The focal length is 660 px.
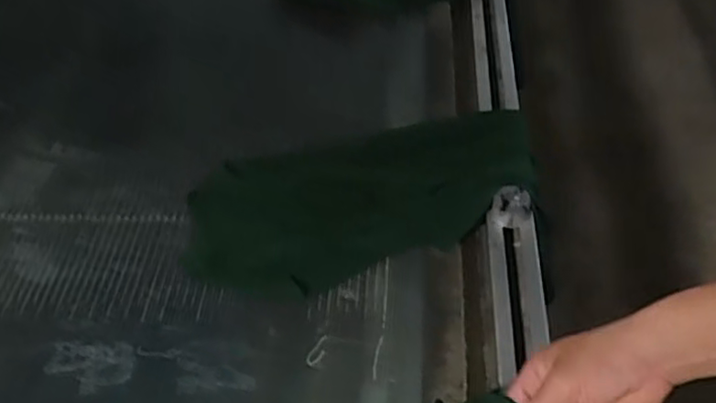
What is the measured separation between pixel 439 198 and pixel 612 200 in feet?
4.041

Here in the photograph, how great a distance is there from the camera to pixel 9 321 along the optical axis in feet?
2.388

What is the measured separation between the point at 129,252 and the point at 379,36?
0.592 meters

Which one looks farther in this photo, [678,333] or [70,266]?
[70,266]

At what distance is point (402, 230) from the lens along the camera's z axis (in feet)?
2.461

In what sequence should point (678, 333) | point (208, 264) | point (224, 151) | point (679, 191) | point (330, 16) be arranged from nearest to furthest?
point (678, 333) → point (208, 264) → point (224, 151) → point (330, 16) → point (679, 191)

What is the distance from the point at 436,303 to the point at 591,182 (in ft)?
2.215

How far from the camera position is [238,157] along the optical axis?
33.24 inches

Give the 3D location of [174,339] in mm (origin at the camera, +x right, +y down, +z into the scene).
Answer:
(-194, 146, 701)

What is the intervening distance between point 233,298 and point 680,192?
1630 millimetres

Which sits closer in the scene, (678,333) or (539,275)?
(678,333)

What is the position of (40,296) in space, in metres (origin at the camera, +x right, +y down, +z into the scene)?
(-0.356, 0.106, 0.744)

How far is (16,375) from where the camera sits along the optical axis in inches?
27.05

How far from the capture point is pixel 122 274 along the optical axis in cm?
75.6

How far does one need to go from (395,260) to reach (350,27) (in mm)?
531

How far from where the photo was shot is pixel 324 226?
2.531 feet

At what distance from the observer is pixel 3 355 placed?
0.701m

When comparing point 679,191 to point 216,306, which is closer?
point 216,306

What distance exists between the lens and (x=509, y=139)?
2.631 ft

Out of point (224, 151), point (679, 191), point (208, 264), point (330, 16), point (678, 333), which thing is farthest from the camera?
point (679, 191)

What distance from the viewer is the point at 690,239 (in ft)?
5.532

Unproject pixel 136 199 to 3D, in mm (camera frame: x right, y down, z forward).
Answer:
(-279, -3, 835)

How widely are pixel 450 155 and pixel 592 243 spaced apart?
3.412 ft
